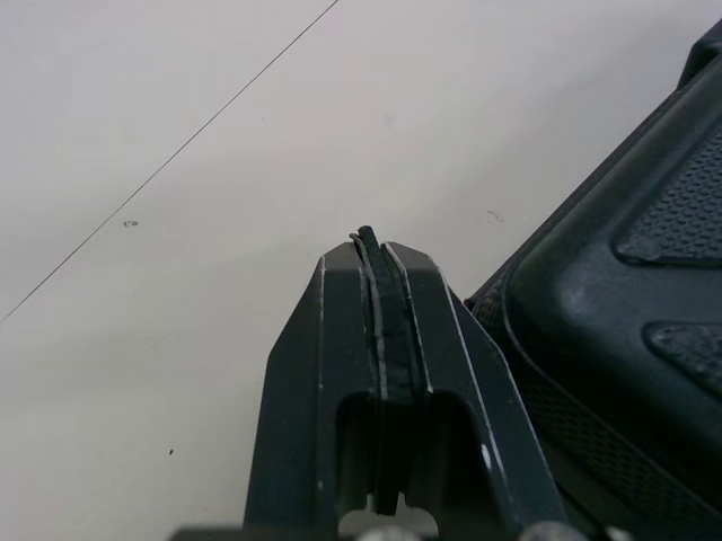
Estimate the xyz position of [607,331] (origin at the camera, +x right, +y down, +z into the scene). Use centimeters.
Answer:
(3.7, 0.9, 6.7)

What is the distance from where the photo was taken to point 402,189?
137 mm

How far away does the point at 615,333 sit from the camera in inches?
2.61

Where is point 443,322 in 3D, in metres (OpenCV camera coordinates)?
(0.012, 0.008, 0.064)

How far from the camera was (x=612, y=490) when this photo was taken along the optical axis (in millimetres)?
71

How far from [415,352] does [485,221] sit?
0.08 meters

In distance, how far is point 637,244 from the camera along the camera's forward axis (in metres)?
0.07

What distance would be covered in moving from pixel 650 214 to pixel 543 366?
33mm

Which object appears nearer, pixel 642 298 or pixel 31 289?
pixel 642 298

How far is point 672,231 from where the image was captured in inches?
2.90

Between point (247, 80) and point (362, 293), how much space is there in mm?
139

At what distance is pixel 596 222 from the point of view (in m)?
0.08

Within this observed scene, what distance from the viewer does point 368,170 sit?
0.14 meters

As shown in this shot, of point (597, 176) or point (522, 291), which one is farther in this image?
point (597, 176)

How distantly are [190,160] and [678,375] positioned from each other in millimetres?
150

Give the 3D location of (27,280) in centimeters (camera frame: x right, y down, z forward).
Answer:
(-10.1, 0.3, 13.3)

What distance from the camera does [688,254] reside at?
0.235ft

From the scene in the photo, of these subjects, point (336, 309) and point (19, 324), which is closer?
point (336, 309)

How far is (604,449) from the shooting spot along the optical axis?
68mm
